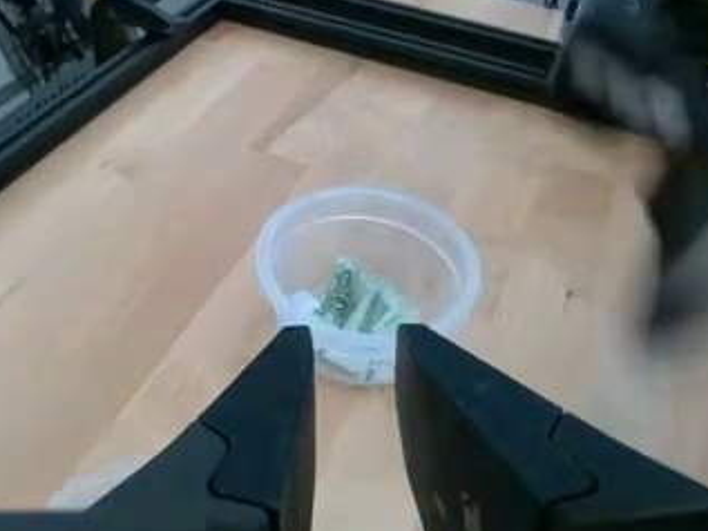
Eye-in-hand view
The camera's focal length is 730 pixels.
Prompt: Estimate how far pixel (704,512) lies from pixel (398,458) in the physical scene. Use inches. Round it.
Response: 12 inches

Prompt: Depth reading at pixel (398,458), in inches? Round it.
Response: 13 inches

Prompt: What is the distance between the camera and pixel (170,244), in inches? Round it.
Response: 16 inches

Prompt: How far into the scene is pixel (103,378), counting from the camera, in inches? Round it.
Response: 13 inches

